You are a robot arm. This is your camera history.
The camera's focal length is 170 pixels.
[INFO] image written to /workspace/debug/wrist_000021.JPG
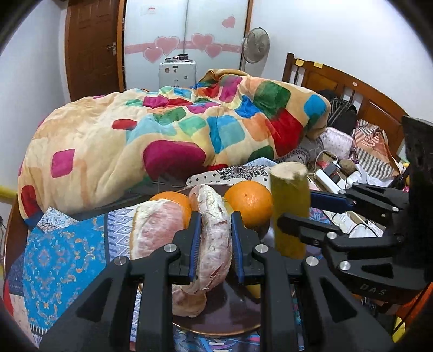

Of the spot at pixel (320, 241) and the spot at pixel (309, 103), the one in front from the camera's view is the spot at pixel (320, 241).
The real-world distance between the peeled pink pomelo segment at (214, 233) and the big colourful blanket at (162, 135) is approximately 33.4 cm.
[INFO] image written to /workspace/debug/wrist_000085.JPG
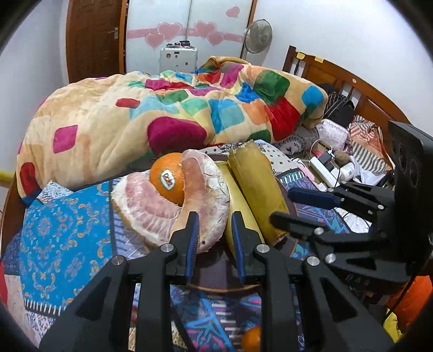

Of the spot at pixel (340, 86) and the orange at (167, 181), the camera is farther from the spot at pixel (340, 86).
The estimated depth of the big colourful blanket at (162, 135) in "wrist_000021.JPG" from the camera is 38.2 cm.
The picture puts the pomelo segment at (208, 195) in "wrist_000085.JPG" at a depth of 14.5 cm.
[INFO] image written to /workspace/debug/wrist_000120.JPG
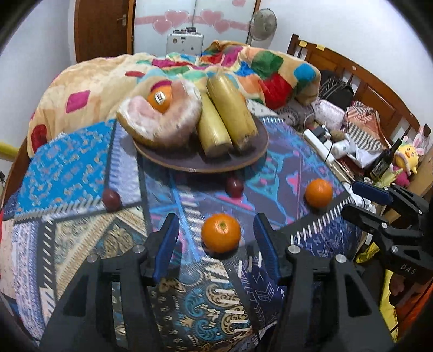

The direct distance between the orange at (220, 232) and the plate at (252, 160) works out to 9.5 cm.
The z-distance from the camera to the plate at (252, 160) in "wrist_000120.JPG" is 18.5 cm.
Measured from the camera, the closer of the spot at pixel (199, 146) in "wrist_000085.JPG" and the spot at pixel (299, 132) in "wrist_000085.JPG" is the spot at pixel (199, 146) in "wrist_000085.JPG".
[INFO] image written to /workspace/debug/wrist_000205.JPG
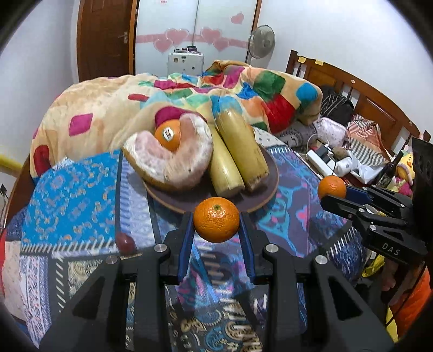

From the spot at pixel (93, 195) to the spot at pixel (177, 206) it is 13.7 cm.
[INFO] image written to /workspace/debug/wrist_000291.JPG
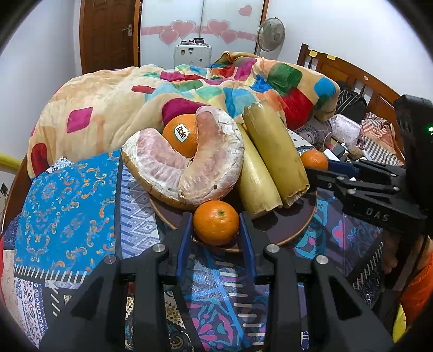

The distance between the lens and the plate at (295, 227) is 13.4 cm.
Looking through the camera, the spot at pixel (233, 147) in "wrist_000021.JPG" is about 47.9 cm away.
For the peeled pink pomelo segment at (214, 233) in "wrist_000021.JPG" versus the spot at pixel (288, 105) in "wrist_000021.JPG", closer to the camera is the peeled pink pomelo segment at (214, 233) in "wrist_000021.JPG".
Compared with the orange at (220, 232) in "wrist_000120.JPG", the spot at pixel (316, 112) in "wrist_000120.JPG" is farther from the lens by 67.3 cm.
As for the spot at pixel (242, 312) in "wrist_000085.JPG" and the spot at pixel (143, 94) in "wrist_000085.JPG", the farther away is the spot at pixel (143, 94) in "wrist_000085.JPG".
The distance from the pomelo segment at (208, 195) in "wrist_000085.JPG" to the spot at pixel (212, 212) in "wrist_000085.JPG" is 1.6 cm.
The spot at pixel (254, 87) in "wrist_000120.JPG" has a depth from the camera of 54.8 cm.
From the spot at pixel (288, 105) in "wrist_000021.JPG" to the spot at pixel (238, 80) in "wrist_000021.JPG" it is 30.2 cm.
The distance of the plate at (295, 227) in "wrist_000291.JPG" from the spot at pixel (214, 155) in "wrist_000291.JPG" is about 9.7 cm.
